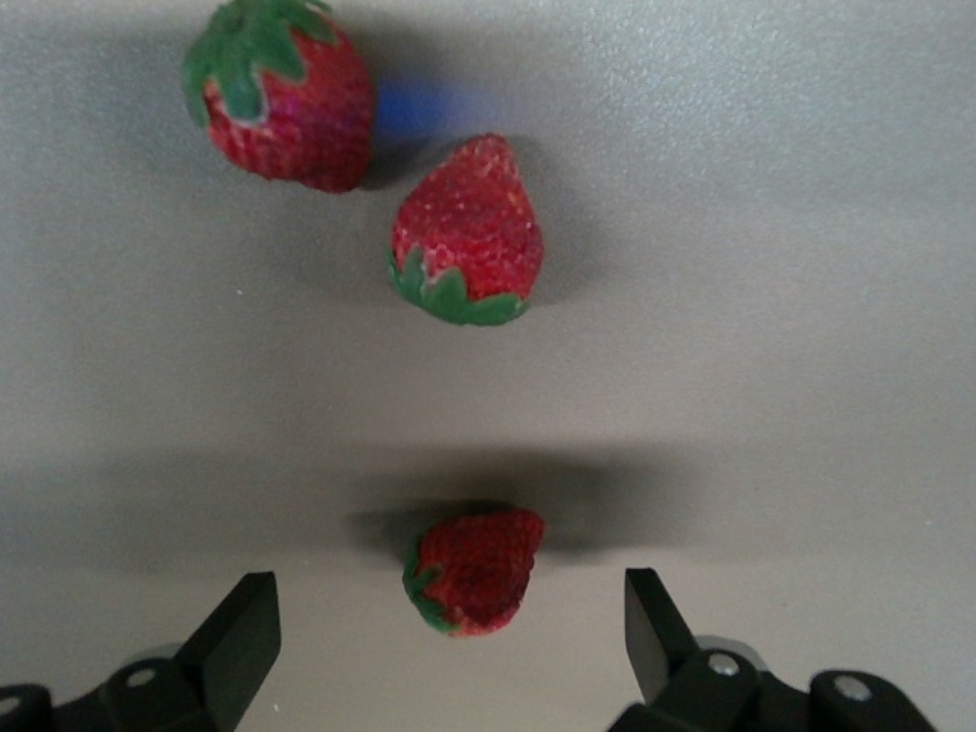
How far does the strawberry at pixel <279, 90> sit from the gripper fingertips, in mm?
128 mm

